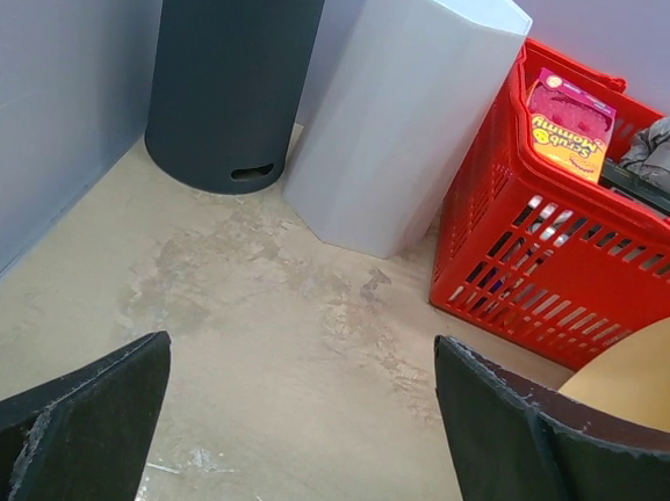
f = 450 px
> How far forward, along the gripper's axis, is the red basket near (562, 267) from the tips of the jaws? Round it.
22 cm
> how far in front of the tool tip is the large container near (425, 64), along the approach
Round it.
34 cm
> hmm, the red basket... left of my hand or right?
right
> Relative to my gripper, is the large container near (425, 64) on the left or the right?
right
> Tell me the sideways offset of the dark grey cylinder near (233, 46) relative to the end effector. Round it.
left 8 cm
